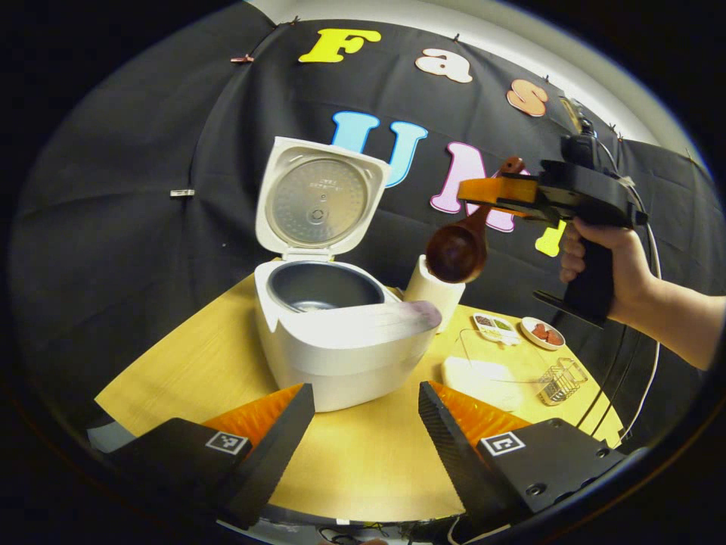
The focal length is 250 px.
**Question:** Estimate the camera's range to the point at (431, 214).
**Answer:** 30.9 in

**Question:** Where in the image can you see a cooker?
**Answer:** (332, 334)

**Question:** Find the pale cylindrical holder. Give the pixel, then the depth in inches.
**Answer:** (435, 292), 22.2 in

